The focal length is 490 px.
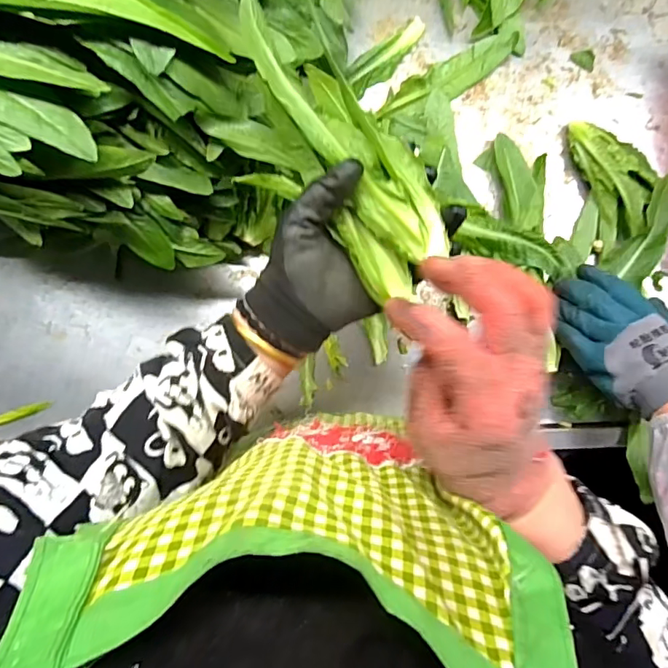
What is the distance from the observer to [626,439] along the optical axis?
485 millimetres

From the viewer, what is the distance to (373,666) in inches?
7.43

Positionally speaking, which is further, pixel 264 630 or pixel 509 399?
pixel 509 399

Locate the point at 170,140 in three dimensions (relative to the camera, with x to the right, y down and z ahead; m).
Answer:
(-0.132, -0.158, 0.396)

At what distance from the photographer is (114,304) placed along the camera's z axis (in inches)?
20.53

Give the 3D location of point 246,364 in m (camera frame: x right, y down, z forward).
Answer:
(-0.059, 0.019, 0.351)

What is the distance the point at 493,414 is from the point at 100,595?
17.8 centimetres

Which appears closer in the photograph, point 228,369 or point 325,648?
point 325,648

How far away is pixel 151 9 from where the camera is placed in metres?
0.32

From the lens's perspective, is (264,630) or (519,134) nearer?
(264,630)

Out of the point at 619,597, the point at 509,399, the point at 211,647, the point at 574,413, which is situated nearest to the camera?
the point at 211,647

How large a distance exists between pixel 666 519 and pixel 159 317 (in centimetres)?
49.4

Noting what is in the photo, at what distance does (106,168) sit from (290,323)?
0.579 ft

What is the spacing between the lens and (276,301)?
34.9cm

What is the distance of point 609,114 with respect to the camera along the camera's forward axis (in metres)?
0.51

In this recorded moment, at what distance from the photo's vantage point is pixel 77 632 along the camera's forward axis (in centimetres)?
17.9

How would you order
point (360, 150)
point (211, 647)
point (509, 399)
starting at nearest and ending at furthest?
point (211, 647) → point (509, 399) → point (360, 150)

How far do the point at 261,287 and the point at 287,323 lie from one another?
3.2 centimetres

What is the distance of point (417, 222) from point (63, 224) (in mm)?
262

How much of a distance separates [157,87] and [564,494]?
0.38 meters

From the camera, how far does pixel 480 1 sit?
508 millimetres

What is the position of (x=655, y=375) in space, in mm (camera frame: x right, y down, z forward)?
(280, 35, 416)

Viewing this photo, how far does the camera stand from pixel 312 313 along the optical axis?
0.35 metres
